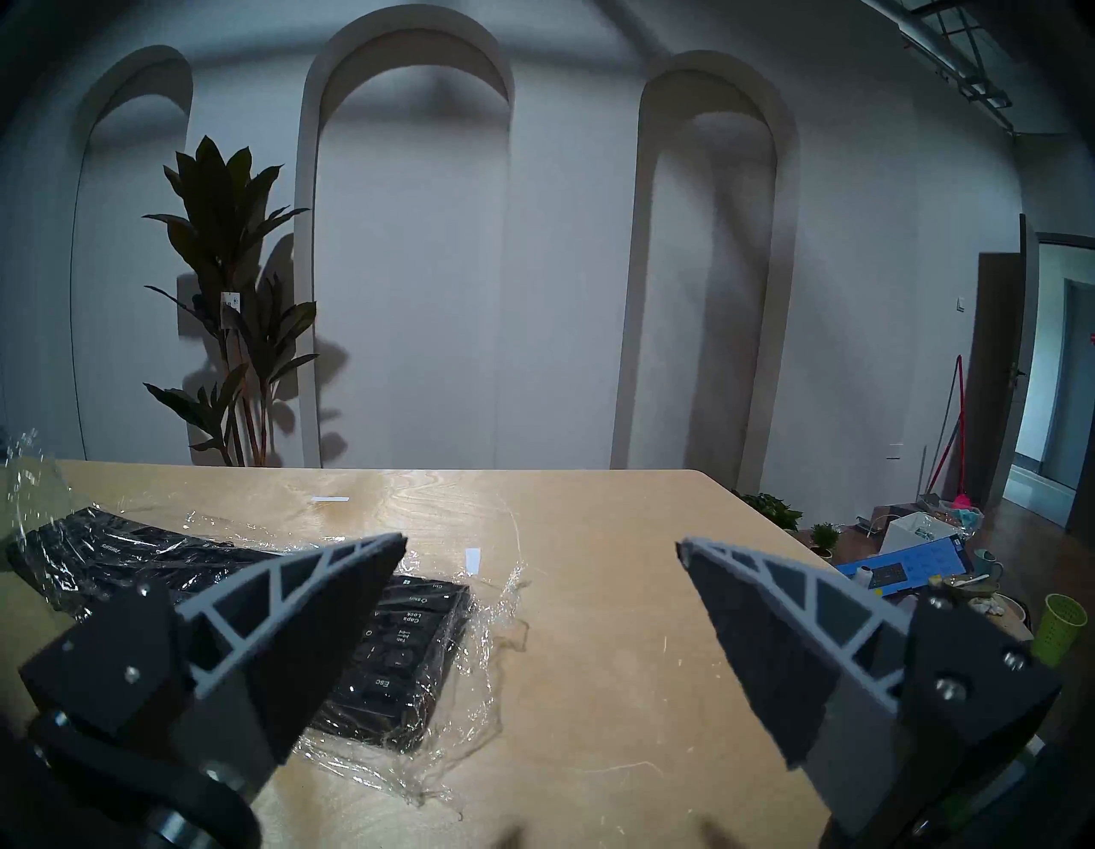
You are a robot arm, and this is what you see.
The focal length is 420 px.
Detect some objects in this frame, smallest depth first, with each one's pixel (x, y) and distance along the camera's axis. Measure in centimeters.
1. clear plastic wrap: [418, 695]; 21.8 cm
2. tall green potted plant: [220, 235]; 122.6 cm
3. white box: [911, 530]; 137.6 cm
4. small green plant: [825, 536]; 178.4 cm

